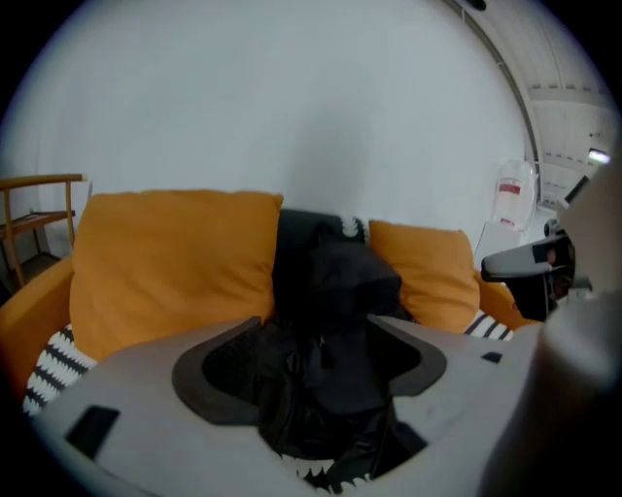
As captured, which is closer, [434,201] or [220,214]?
[220,214]

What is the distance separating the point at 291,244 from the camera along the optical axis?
13.92 inches

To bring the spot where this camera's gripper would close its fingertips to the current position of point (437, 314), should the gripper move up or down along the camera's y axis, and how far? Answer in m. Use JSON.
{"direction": "down", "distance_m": 0.117}

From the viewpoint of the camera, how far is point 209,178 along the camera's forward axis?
0.312m

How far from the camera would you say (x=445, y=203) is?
1.674 ft

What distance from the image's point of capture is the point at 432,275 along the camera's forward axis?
0.309 meters

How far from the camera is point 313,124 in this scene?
31.8 cm

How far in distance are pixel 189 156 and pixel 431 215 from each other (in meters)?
0.857

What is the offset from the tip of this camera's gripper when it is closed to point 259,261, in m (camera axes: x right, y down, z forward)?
(-0.097, -0.028, 0.128)

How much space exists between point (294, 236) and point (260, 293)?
6.56 inches

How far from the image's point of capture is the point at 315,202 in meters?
0.401

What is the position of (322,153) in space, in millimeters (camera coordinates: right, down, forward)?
(25, -249, 353)

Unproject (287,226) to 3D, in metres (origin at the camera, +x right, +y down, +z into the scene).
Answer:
(-0.062, -0.048, 0.347)

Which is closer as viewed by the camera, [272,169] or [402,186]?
[272,169]

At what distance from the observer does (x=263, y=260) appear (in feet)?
0.798

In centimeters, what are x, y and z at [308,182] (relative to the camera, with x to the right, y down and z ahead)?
(-1.2, -17.5, 37.6)

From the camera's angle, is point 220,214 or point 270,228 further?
point 270,228

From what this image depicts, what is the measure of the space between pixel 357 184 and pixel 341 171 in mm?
63

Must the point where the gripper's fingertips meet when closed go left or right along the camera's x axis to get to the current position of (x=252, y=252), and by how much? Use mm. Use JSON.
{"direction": "left", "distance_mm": 107}

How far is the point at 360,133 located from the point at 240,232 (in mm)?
413

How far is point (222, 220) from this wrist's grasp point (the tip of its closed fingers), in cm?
20.8

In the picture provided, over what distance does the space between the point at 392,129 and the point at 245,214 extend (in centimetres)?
49.8

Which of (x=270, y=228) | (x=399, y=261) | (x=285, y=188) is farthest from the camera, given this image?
(x=285, y=188)

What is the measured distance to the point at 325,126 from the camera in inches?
12.79

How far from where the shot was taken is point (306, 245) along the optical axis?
36.3 centimetres

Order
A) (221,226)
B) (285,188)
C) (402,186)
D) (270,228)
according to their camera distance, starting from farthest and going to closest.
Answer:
1. (402,186)
2. (285,188)
3. (270,228)
4. (221,226)

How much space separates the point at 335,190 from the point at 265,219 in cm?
23.7
